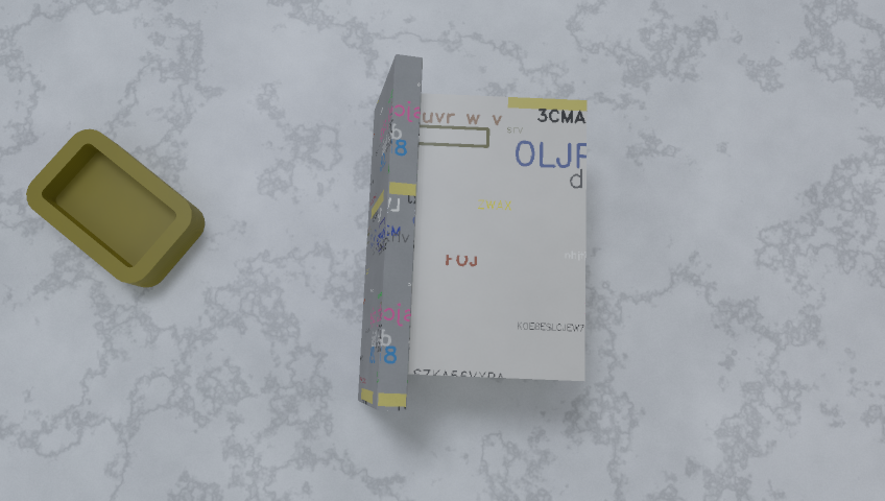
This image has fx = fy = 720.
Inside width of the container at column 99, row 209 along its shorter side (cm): 3.8 cm
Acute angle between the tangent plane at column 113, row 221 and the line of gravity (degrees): 90°
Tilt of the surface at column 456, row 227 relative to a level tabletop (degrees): 0°
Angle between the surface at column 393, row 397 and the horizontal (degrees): 12°
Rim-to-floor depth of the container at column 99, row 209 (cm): 1.5 cm
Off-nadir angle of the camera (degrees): 9°
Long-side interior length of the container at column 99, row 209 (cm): 6.6 cm
